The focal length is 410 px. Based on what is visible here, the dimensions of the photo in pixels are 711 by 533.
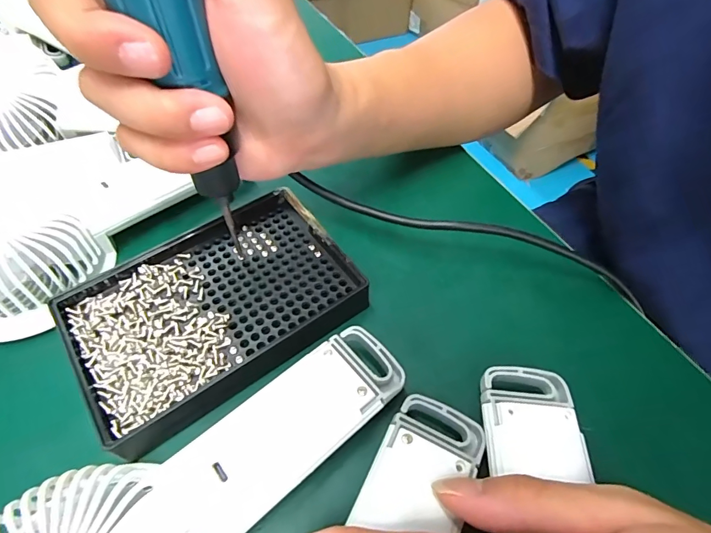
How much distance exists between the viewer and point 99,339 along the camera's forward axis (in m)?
0.200

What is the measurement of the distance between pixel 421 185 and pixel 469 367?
0.134m

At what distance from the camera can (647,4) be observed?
0.705 feet

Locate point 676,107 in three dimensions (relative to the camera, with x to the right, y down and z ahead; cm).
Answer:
(17.2, -8.5, 21.9)

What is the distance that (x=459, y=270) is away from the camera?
248 mm

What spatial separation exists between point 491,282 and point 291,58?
6.43 inches

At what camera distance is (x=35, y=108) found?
265 mm

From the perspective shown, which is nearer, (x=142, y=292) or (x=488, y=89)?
(x=142, y=292)

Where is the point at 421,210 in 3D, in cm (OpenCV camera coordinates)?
(4.4, -3.8, 27.6)

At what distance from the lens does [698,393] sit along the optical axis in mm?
206

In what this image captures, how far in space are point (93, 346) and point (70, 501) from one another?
7.4 centimetres

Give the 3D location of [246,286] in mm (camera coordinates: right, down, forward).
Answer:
(-59, 11, 222)

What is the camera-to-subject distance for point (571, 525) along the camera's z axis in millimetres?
129

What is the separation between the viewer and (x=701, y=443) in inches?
7.53

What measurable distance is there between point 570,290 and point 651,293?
0.066m

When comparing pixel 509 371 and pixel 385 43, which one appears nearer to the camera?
pixel 509 371

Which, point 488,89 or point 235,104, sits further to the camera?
point 488,89

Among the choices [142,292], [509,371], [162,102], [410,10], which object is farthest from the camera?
[410,10]

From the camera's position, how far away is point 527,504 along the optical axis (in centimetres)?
13.5

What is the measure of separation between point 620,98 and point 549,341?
0.150 meters

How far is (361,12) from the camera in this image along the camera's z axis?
1666mm

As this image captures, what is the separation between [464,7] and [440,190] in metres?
1.648

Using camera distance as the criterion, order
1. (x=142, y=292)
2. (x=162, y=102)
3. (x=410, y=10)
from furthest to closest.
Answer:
(x=410, y=10) → (x=142, y=292) → (x=162, y=102)
